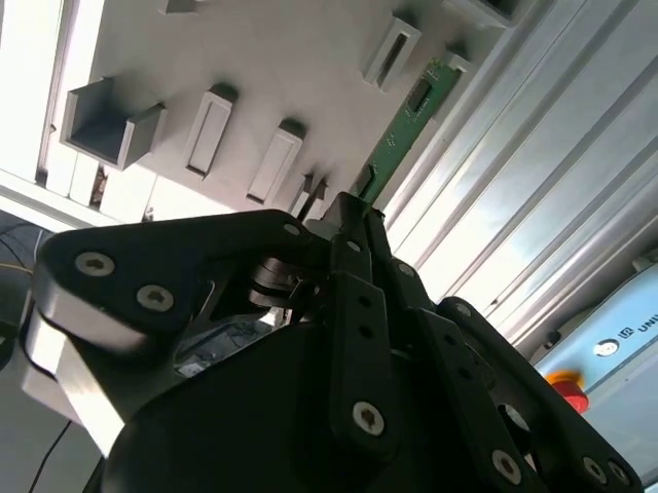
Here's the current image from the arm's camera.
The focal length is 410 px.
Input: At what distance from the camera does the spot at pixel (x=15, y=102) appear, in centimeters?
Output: Approx. 27cm.
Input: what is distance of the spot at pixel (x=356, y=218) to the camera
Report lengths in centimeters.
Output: Approx. 15cm.
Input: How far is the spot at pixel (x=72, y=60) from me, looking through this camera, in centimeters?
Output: Approx. 25cm.
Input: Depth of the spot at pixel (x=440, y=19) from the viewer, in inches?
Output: Approx. 9in.
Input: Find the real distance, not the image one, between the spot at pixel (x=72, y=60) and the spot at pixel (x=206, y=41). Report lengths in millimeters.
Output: Approx. 91mm.
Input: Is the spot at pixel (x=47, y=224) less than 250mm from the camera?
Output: No.
